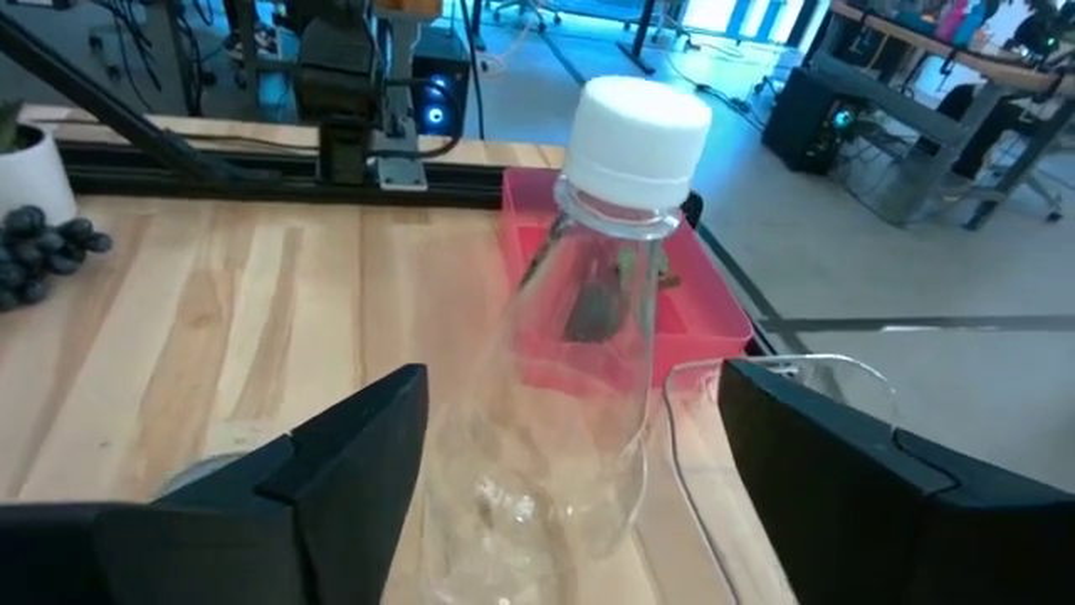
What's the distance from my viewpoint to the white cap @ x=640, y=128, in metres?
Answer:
0.113
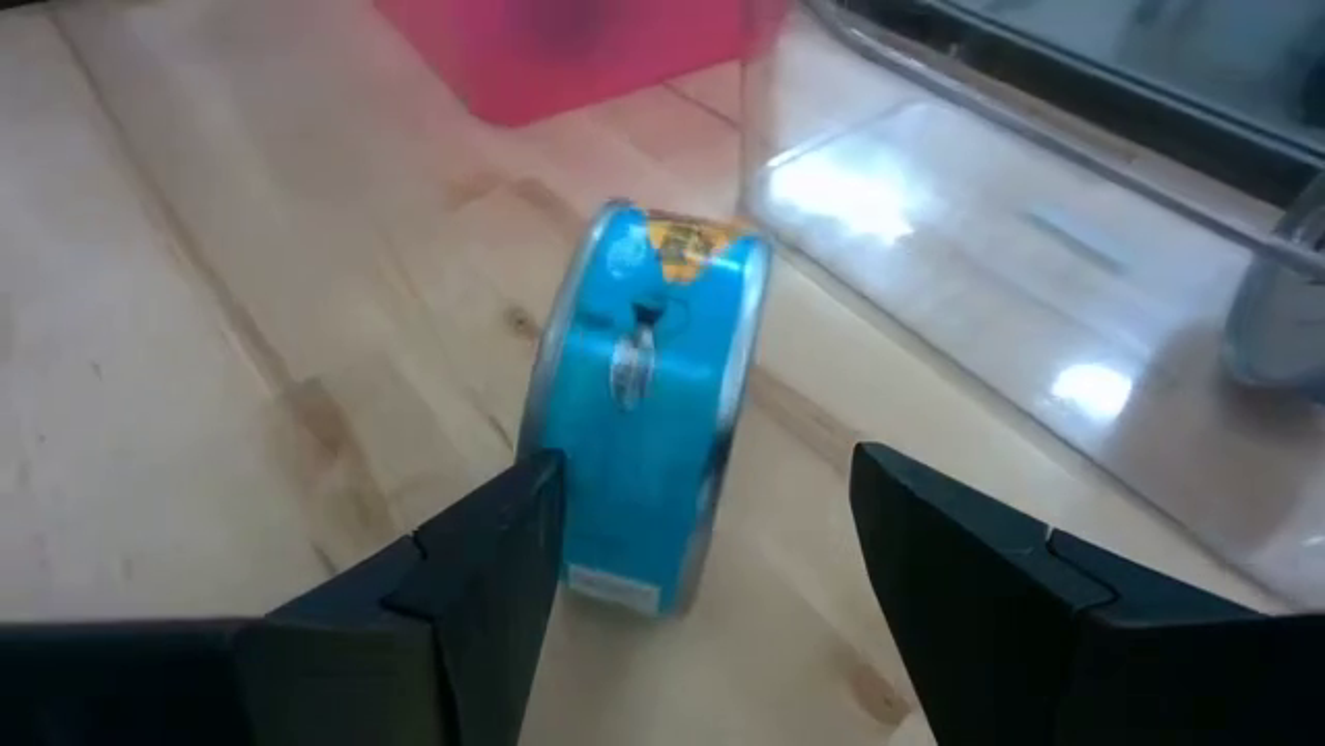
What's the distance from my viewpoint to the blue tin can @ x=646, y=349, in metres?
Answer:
0.108
